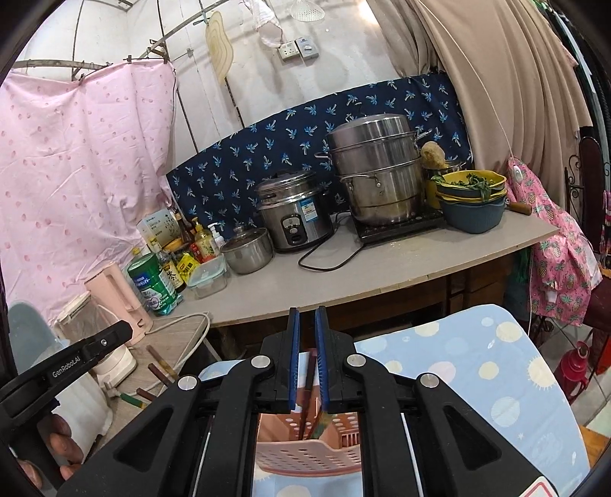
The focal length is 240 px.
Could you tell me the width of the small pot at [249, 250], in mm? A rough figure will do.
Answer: 175 millimetres
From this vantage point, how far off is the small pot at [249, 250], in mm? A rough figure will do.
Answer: 792 millimetres
